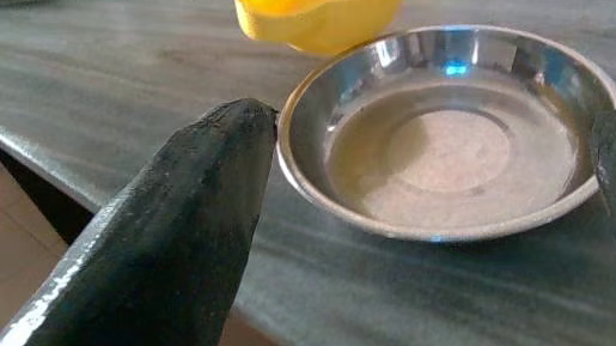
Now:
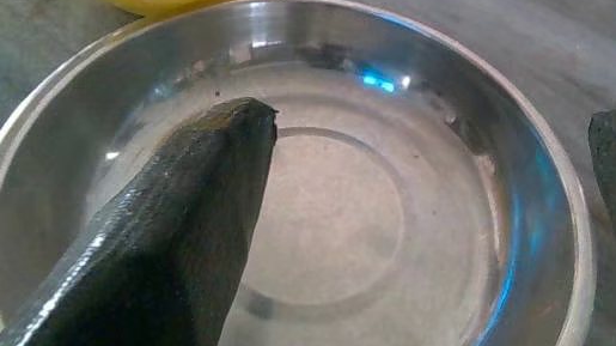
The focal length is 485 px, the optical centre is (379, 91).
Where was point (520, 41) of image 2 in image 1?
[544, 21]
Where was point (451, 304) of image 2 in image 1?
[553, 166]
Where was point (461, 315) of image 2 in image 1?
[561, 169]
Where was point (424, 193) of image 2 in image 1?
[512, 119]
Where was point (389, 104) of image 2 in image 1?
[470, 79]
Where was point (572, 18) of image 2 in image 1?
out of view
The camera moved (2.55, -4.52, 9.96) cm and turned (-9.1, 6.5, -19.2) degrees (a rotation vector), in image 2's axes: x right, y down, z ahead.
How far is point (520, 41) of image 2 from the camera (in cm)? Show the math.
In image 1: (544, 21)
Lens distortion: small
Without the rotation = (544, 21) rotated by (9.1, -6.5, 19.2) degrees = (515, -5)
Parallax in y = -5 - 41 = -46 px
Pixels from centre = -5 - 91 = -96 px
Depth = (focal length · move down - pixels from centre · move ahead) / parallax = (485 · (-4.52) - (-96) · 9.96) / (-46) = (-2192.2 - (-956.16)) / (-46) = -1236.04 / (-46) = 26.9 cm
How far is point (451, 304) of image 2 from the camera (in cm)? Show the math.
In image 1: (553, 166)
Lens distortion: small
Without the rotation = (553, 166) rotated by (9.1, -6.5, 19.2) degrees = (471, 130)
Parallax in y = 130 - 304 = -174 px
Pixels from centre = 130 - 91 = 39 px
Depth = (focal length · move down - pixels from centre · move ahead) / parallax = (485 · (-4.52) - 39 · 9.96) / (-174) = (-2192.2 - 388.44) / (-174) = -2580.64 / (-174) = 14.8 cm
